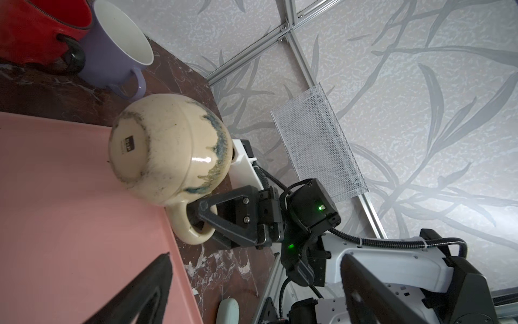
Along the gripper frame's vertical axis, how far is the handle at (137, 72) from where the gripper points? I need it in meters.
Up: 0.077 m

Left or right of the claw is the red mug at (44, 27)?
Left

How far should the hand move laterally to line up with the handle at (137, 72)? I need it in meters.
Left: 0.181 m

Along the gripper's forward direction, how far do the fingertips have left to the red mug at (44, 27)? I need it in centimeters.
Approx. 16.2 cm

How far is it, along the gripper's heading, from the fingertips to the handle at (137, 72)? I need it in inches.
Approx. 9.8 in

